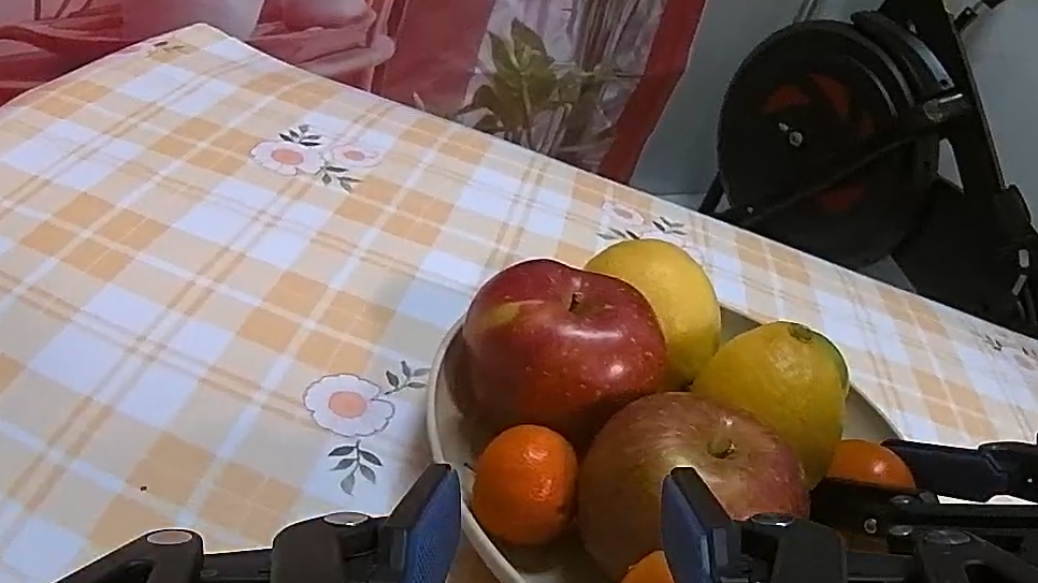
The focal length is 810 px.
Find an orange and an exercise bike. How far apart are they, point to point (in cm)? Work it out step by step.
Orange: at (521, 490), depth ~ 21.9 cm
Exercise bike: at (838, 121), depth ~ 135.9 cm
Gap in the image plane ~ 63.3 cm
Depth gap = 135.9 - 21.9 = 114.0 cm
Straight-line distance = sqrt(gap in the image plane**2 + depth gap**2) = sqrt(63.3**2 + 114.0**2) = 130.4 cm
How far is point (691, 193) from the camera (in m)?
1.78
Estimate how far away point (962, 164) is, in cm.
121.9
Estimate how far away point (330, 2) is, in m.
0.63
